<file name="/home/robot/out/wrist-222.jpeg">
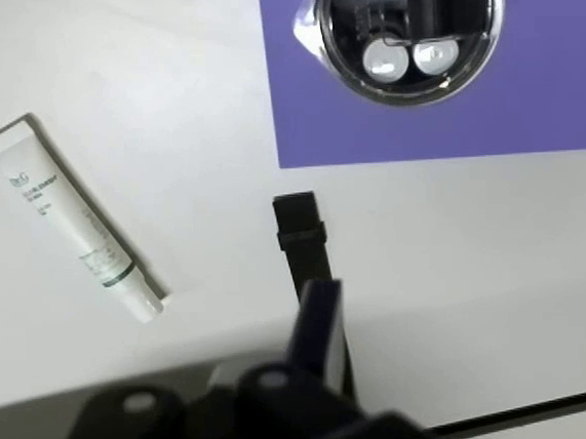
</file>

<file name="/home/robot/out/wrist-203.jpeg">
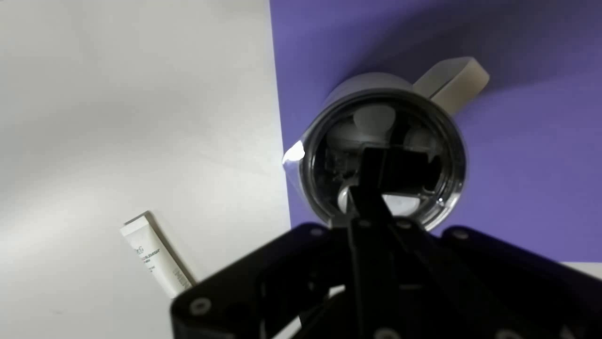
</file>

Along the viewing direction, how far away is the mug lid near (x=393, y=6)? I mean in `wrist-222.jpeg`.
roughly 32.9 centimeters

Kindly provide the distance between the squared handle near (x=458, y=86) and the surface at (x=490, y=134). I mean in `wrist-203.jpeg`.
roughly 9.8 centimeters

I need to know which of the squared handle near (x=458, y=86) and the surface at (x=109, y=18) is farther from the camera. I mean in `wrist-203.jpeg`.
the surface at (x=109, y=18)

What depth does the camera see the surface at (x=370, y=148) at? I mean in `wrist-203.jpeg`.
roughly 17.9 centimeters

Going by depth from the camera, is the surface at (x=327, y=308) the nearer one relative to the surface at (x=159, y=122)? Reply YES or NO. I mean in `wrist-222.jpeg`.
YES

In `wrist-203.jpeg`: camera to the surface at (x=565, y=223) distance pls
roughly 26.9 centimeters

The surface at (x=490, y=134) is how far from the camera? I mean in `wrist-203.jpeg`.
roughly 25.5 centimeters

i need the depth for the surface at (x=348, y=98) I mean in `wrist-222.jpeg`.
roughly 44.4 centimeters

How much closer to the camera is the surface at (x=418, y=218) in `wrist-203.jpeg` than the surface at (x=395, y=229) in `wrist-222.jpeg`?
29.9 centimeters

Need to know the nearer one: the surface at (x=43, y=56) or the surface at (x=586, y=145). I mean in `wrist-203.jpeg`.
the surface at (x=586, y=145)

